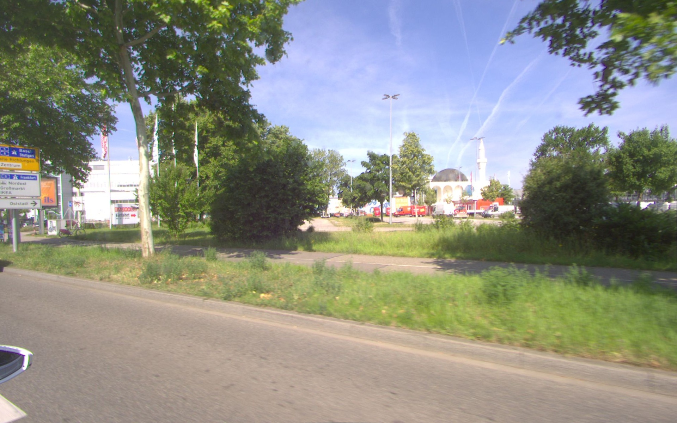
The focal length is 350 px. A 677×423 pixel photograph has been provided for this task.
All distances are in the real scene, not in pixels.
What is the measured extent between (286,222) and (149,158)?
7.97 metres

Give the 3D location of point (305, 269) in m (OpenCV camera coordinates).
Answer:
(-0.93, 1.38, 9.64)

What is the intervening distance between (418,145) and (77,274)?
18.6 meters

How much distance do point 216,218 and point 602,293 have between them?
1772cm

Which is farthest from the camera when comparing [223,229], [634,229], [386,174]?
[386,174]

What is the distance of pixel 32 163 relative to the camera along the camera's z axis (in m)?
16.9

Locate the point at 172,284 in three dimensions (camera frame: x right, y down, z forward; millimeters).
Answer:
(-3607, 1393, 7513)

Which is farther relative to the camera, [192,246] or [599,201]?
[192,246]

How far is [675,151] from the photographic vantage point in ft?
81.6

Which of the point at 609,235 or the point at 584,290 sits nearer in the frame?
the point at 584,290

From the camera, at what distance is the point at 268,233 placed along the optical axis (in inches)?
658

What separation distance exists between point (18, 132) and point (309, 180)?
15483mm

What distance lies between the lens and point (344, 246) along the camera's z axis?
46.8ft

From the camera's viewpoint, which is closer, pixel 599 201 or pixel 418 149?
pixel 599 201

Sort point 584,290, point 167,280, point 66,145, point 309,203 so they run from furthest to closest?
1. point 66,145
2. point 309,203
3. point 167,280
4. point 584,290

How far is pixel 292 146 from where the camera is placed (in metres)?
18.5

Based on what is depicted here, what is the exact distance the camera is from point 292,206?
17.9 metres

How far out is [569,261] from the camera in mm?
10145

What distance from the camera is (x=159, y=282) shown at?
778 cm

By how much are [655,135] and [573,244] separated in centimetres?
2217

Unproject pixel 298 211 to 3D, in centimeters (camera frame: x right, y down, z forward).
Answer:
(-198, -30, 1713)

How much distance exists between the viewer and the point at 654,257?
9623mm

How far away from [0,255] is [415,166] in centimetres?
2012
